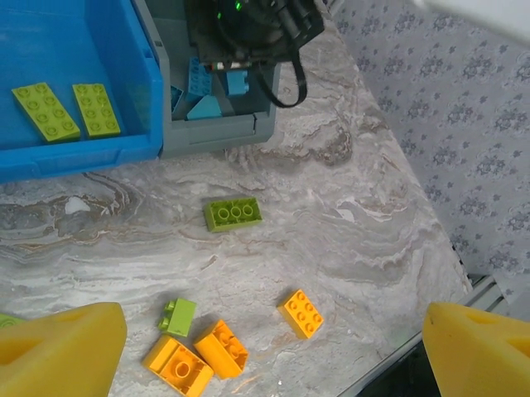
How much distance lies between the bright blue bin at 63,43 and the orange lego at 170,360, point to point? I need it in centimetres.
Somewhere around 37.6 cm.
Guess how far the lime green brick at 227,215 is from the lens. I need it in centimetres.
It's 37.8 cm away.
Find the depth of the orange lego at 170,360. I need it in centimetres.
Depth: 28.9 cm.
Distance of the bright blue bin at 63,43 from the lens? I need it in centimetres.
I'd say 38.2 cm.
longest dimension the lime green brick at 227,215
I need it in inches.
Estimated 2.6 in.
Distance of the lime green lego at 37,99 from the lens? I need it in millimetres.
The camera is 322 mm from the lime green lego at 37,99.
